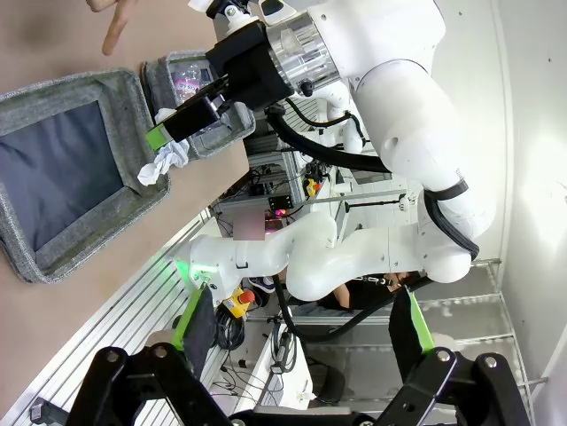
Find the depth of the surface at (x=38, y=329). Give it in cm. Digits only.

32

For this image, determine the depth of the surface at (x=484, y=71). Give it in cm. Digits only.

210

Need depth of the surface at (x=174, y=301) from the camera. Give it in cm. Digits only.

80

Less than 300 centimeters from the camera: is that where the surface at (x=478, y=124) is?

yes

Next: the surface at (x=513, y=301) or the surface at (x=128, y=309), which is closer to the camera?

surface at (x=128, y=309)

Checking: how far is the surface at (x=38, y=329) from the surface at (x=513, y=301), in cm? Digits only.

346

